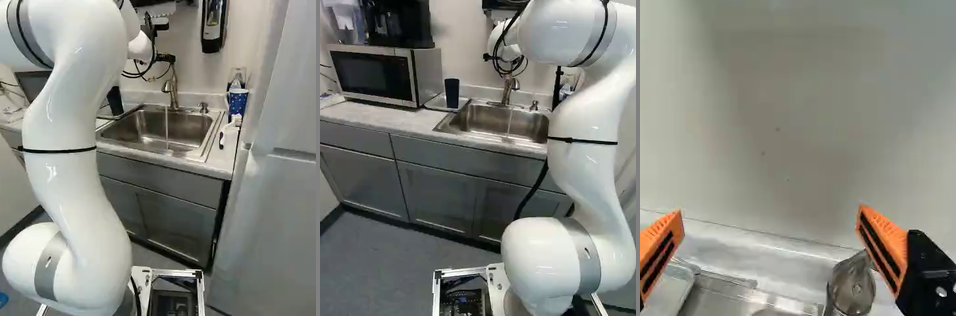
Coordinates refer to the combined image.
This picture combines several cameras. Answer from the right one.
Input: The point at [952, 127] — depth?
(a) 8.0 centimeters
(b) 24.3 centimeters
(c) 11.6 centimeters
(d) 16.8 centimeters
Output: b
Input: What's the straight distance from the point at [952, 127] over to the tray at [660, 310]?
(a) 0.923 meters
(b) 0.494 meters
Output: b
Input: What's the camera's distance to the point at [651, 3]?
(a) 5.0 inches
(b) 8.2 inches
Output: b
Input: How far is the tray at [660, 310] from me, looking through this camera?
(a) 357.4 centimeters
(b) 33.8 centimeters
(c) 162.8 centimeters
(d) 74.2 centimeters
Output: b
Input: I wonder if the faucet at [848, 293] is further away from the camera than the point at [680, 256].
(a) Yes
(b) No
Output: b
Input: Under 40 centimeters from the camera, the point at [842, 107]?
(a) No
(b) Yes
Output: b
